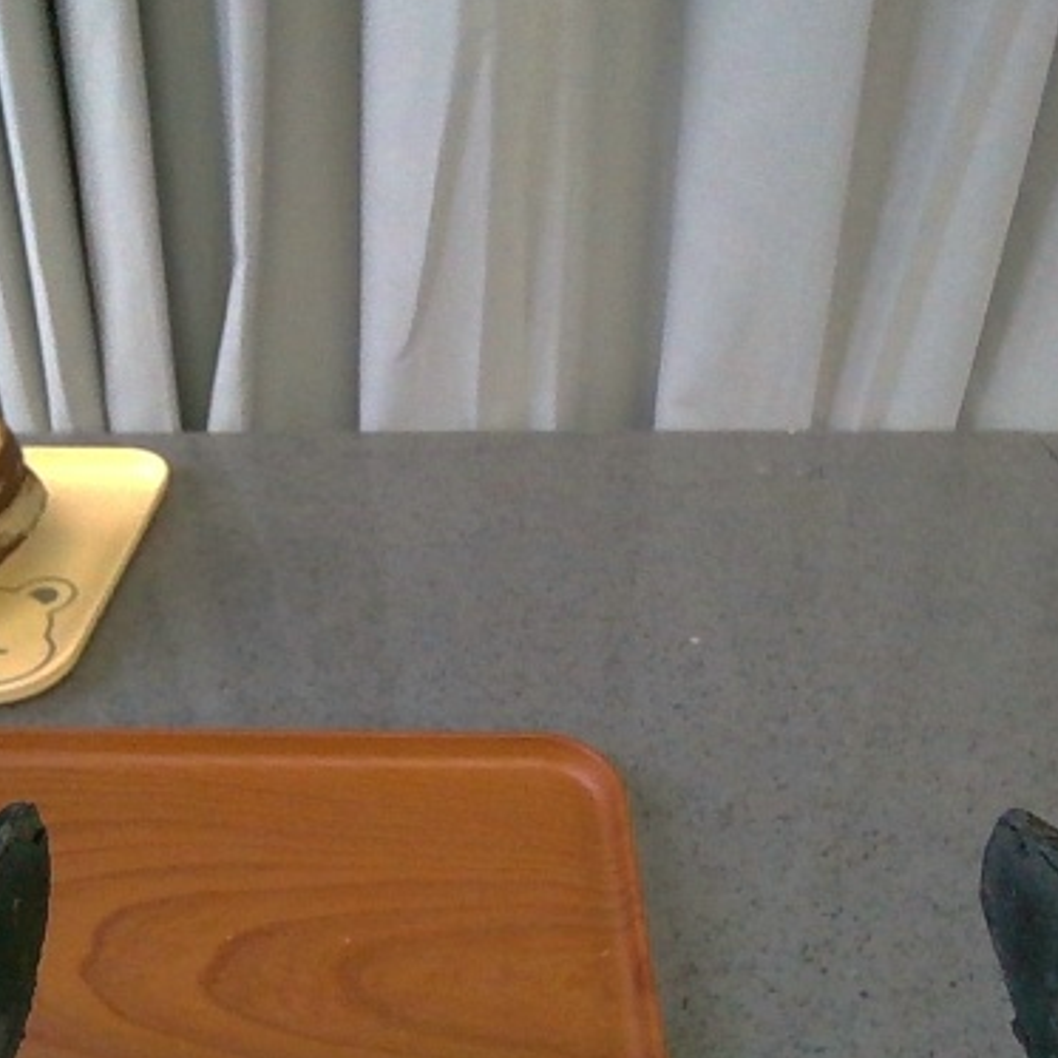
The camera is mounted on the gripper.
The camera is 32 cm above the tabletop.
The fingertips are 24 cm off the tabletop.
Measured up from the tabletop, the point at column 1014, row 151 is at 17 cm.
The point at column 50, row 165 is 16 cm above the tabletop.
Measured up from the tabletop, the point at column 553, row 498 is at 0 cm.
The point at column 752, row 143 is 18 cm above the tabletop.
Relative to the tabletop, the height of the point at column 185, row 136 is 18 cm.
